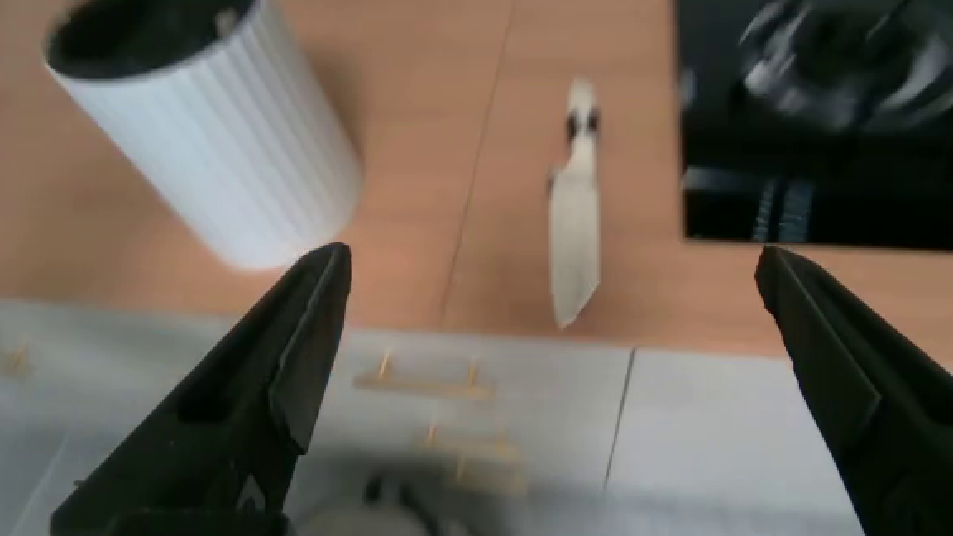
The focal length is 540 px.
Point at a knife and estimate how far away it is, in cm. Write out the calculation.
Location: (573, 224)
Edge pixels: (548, 203), (599, 203)
Size in the image = 599 - 548 = 51 px
Actual size ≈ 4.4 cm
Distance from the camera = focal length * actual size / size in the image = 540 * 4.4 / 51 = 46.6 cm
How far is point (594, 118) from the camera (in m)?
0.516
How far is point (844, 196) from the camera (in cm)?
45.6
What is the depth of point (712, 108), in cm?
51.8
